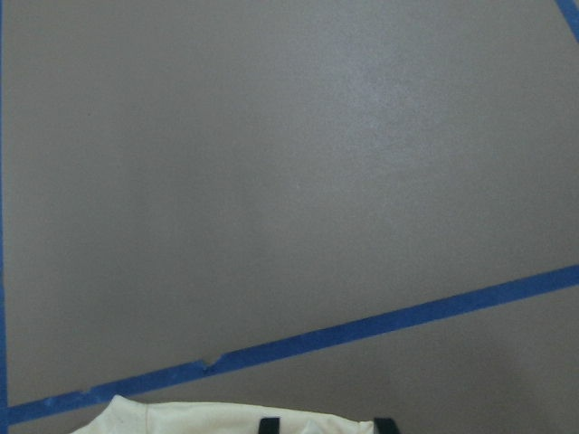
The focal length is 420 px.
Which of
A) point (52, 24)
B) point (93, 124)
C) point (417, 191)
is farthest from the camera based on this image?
point (52, 24)

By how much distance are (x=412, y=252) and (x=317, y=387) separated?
0.294 feet

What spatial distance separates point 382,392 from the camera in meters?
0.217

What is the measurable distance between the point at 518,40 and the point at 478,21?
28 millimetres

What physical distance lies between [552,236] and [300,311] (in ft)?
0.468

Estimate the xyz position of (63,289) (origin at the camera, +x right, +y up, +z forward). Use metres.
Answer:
(-0.143, -0.047, 0.263)

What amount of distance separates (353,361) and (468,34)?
216mm

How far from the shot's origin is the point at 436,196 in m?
0.242

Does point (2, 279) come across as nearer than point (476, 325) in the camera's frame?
No

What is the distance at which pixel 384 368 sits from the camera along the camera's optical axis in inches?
8.68

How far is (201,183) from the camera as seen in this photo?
269 mm

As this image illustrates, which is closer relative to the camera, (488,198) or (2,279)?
(488,198)

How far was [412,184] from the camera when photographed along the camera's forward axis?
0.809 ft

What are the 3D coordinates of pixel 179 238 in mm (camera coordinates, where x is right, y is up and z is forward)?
(-69, -14, 261)

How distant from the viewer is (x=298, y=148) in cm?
26.5

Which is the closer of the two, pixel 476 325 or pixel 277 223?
pixel 476 325

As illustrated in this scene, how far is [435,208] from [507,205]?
3.9 centimetres

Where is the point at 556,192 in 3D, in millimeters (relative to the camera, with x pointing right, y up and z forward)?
(148, 13, 232)

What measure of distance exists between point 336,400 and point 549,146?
0.611ft

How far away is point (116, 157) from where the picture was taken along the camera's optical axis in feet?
0.935

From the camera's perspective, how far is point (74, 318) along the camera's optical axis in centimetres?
25.6

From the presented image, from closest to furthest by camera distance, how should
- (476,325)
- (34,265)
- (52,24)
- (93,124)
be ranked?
(476,325) → (34,265) → (93,124) → (52,24)

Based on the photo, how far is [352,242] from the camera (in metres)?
0.242
